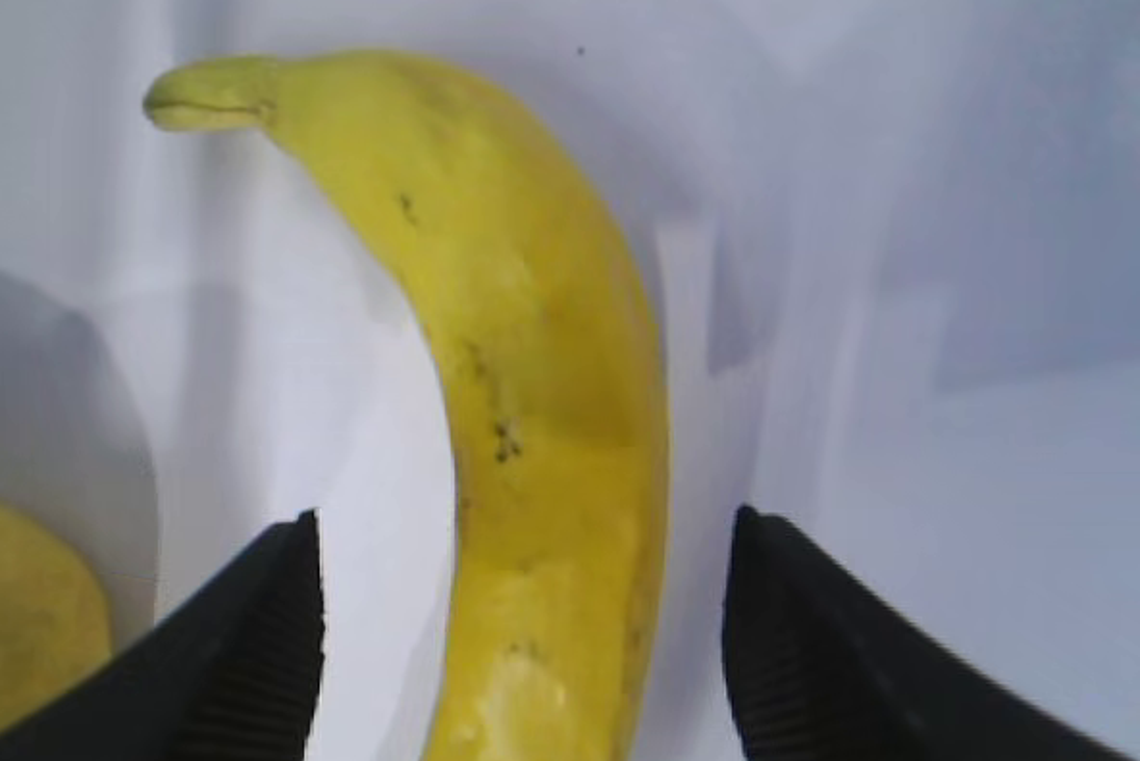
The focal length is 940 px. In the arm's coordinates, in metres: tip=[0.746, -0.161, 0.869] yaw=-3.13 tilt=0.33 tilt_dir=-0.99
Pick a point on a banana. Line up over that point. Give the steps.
Banana: at (534, 476)
Spot straight below the gripper: (528, 558)
Error right in the picture ≈ 0.001 m
Error up in the picture ≈ 0.012 m
Picture right, in the arm's axes = (cos(yaw), sin(yaw)) = (cos(-3.13), sin(-3.13)) = (-1.000, -0.012)
Picture up, in the arm's axes = (-sin(yaw), cos(yaw)) = (0.012, -1.000)
Move = error right * picture right + error up * picture up = 0.001 * (-1.000, -0.012) + 0.012 * (0.012, -1.000) = (-0.001, -0.012) m
Target = tip + move = (0.746, -0.161) + (-0.001, -0.012) = (0.745, -0.173) m
Length of the move = sqrt((-0.001)^2 + (-0.012)^2) = 0.012 m
Already lined up (within 0.02 m)? 0.012 < 0.02, so yes
